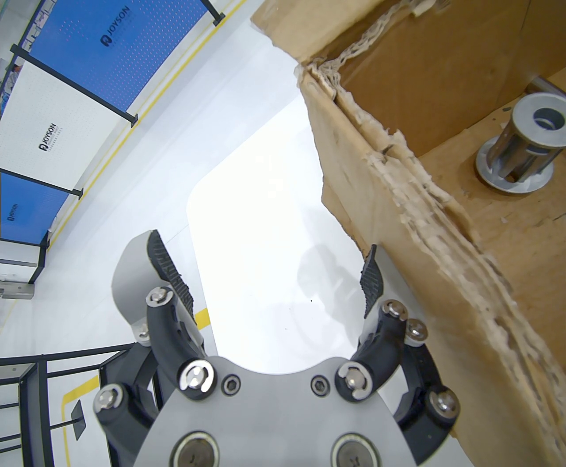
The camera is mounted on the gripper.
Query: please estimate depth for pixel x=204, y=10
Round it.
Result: 1.8 m
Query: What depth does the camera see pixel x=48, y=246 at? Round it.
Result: 3.1 m
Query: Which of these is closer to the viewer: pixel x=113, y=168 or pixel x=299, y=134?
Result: pixel x=299, y=134
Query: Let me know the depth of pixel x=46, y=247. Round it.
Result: 3.2 m
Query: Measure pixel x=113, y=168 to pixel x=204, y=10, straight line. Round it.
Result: 1.9 m
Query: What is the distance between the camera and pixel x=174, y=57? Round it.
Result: 2.1 m
